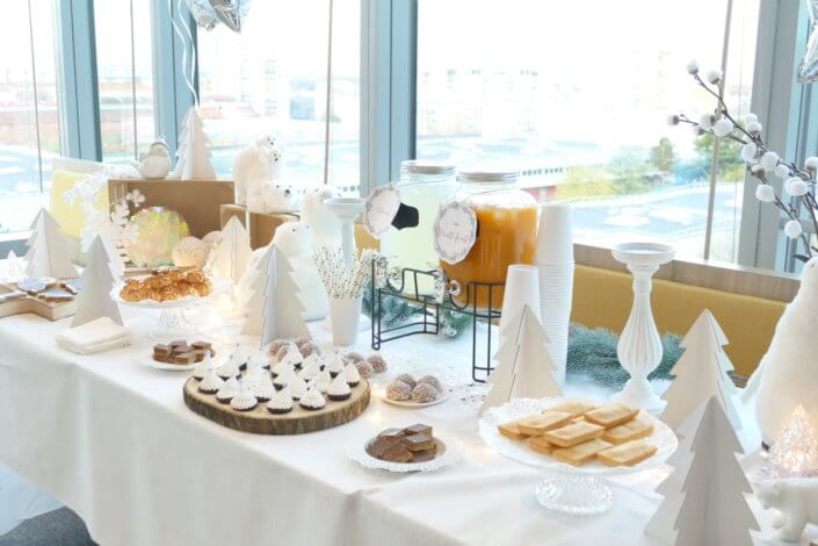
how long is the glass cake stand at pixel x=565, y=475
Around 28 cm

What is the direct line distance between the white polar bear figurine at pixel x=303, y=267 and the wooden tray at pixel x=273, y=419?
Around 68 cm

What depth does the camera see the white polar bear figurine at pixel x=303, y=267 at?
Around 292 cm

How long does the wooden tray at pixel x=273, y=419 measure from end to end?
Around 30 cm

